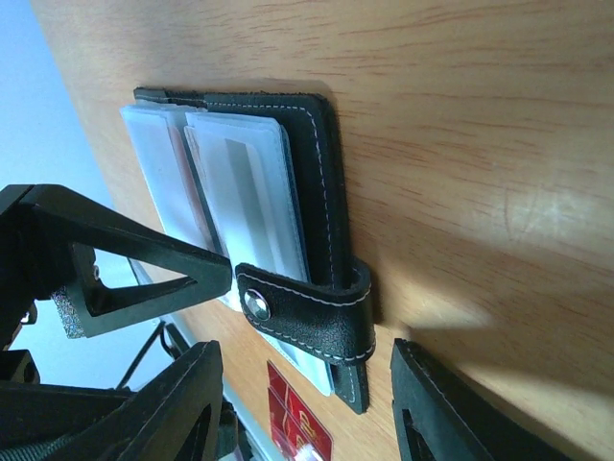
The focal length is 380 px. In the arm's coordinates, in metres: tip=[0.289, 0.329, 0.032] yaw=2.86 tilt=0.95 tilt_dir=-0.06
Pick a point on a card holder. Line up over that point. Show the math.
Card holder: at (322, 316)
Spot straight below the gripper: (313, 357)
Error right in the picture ≈ 0.000 m
Error up in the picture ≈ 0.014 m
Picture right, in the arm's axes = (cos(yaw), sin(yaw)) = (cos(2.86), sin(2.86)) = (-0.961, 0.278)
Picture up, in the arm's axes = (-sin(yaw), cos(yaw)) = (-0.278, -0.961)
Move = error right × picture right + error up × picture up = 0.000 × (-0.961, 0.278) + 0.014 × (-0.278, -0.961) = (-0.004, -0.013) m
New position = tip + move = (0.289, 0.329) + (-0.004, -0.013) = (0.285, 0.316) m
Distance to move = √((-0.004)² + (-0.013)²) = 0.014 m
Lined up already (within 0.02 m)? 0.014 < 0.02, so yes
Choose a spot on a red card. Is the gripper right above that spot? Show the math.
Red card: at (297, 427)
Spot straight below the gripper: (313, 357)
Error right in the picture ≈ -0.039 m
Error up in the picture ≈ -0.126 m
Picture right, in the arm's axes = (cos(yaw), sin(yaw)) = (cos(2.86), sin(2.86)) = (-0.961, 0.278)
Picture up, in the arm's axes = (-sin(yaw), cos(yaw)) = (-0.278, -0.961)
Move = error right × picture right + error up × picture up = -0.039 × (-0.961, 0.278) + (-0.126) × (-0.278, -0.961) = (0.073, 0.110) m
New position = tip + move = (0.289, 0.329) + (0.073, 0.110) = (0.362, 0.439) m
Distance to move = √(0.073² + 0.110²) = 0.132 m
Lined up (within 0.02 m)? 0.132 ≥ 0.02, so no
